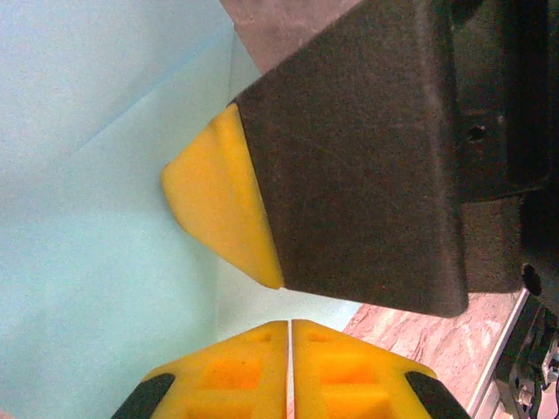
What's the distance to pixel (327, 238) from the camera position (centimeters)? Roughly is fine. approximately 6 cm
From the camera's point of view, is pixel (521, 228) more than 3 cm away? yes
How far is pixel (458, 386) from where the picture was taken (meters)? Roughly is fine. approximately 0.21 m
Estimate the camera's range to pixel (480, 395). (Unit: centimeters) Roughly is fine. approximately 23 cm
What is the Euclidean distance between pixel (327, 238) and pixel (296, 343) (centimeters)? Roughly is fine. approximately 3 cm
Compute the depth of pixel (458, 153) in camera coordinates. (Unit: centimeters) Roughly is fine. approximately 5 cm
